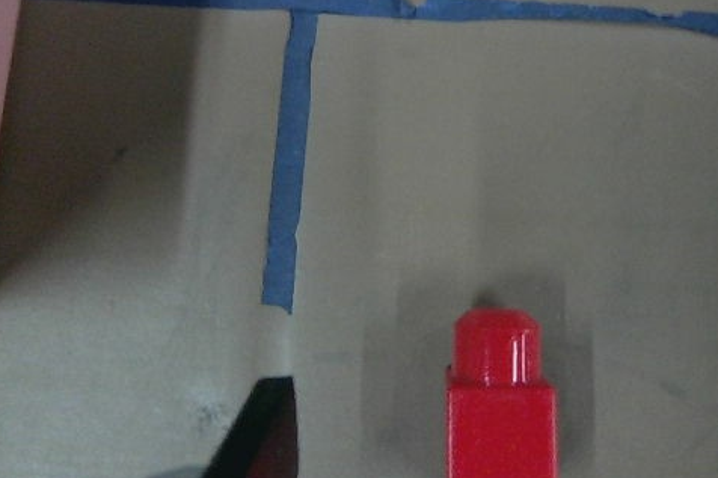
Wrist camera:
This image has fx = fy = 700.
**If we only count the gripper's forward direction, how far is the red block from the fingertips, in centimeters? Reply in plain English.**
That'd be 3.2 cm.

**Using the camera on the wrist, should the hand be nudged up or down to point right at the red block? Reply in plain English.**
Looks like down.

